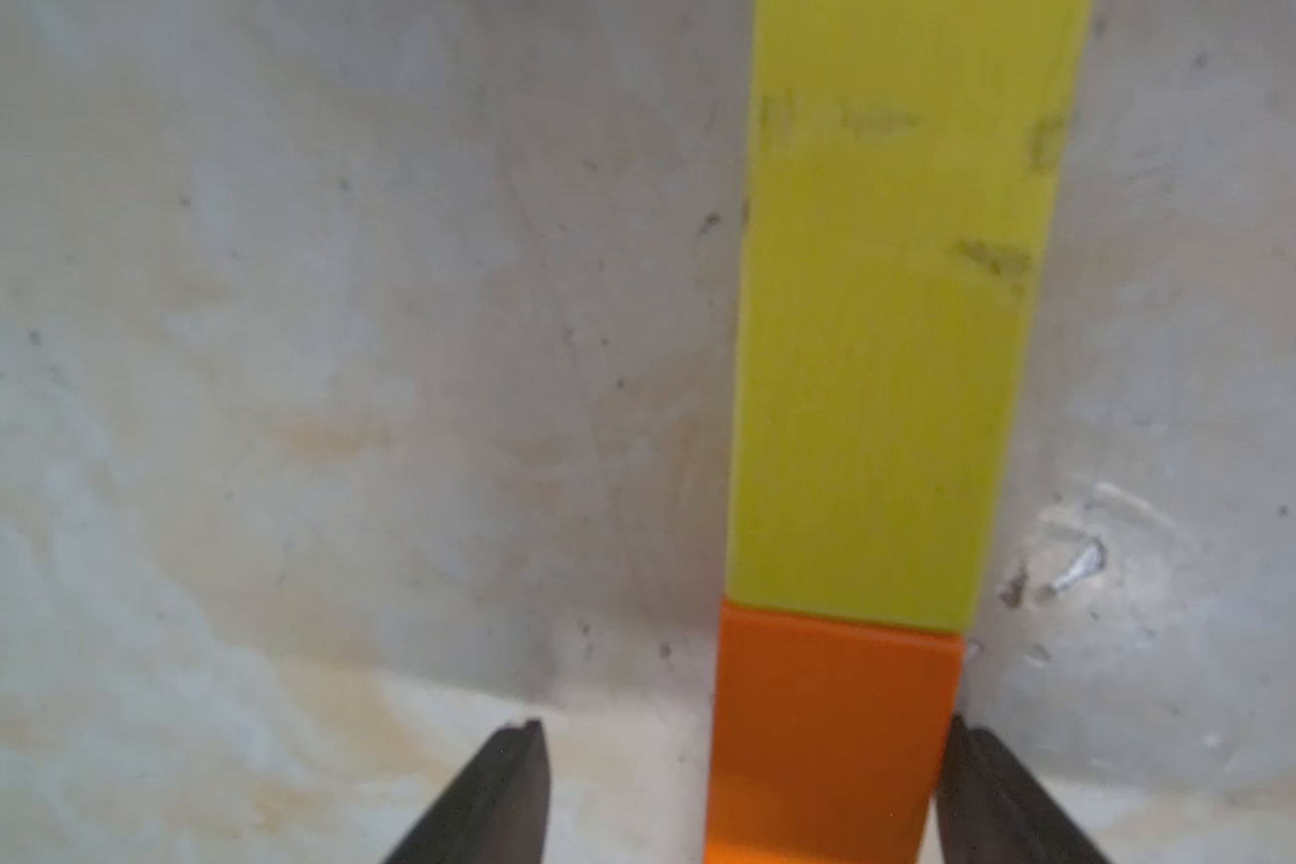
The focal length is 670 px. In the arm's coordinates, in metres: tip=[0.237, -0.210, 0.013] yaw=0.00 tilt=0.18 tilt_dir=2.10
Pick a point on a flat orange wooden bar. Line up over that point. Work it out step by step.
Flat orange wooden bar: at (829, 732)
Where the gripper would land: (723, 748)
Error right in the picture ≈ 0.013 m
Error up in the picture ≈ 0.014 m
Picture right, in the arm's axes = (cos(yaw), sin(yaw)) = (cos(0.00), sin(0.00)) = (1.000, 0.000)
Picture up, in the arm's axes = (-sin(yaw), cos(yaw)) = (0.000, 1.000)
Move = error right · picture right + error up · picture up = 0.013 · (1.000, 0.000) + 0.014 · (0.000, 1.000) = (0.013, 0.014) m
Target = tip + move = (0.237, -0.210) + (0.013, 0.014) = (0.250, -0.196) m
Distance to move = √(0.013² + 0.014²) = 0.019 m
Lined up before moving (within 0.02 m)? 0.019 < 0.02, so yes
